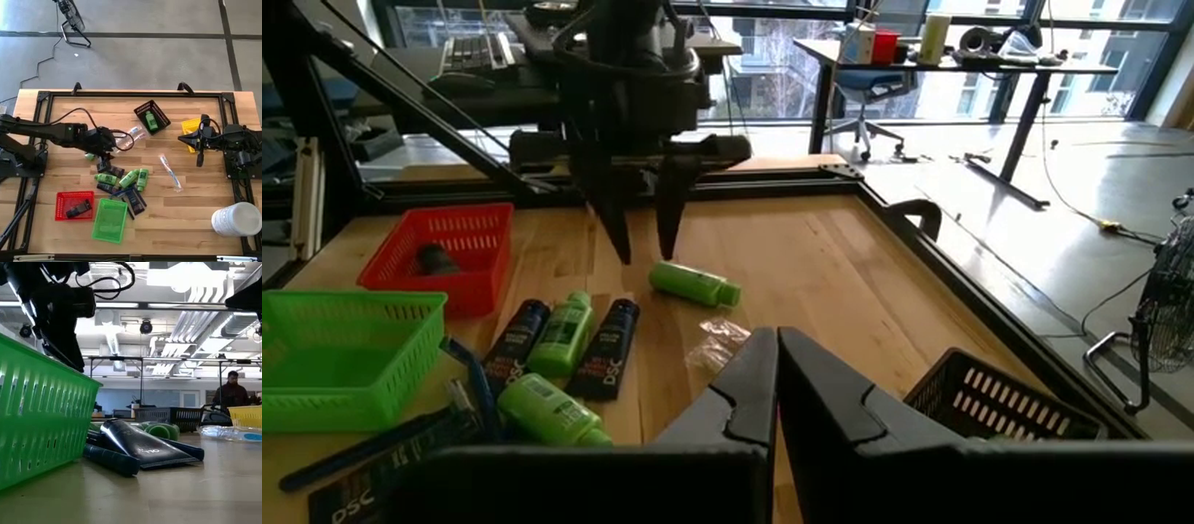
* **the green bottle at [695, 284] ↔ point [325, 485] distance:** 321 mm
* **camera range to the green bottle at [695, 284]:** 497 mm
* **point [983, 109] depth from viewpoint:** 3794 mm
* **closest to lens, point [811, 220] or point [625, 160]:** Point [625, 160]
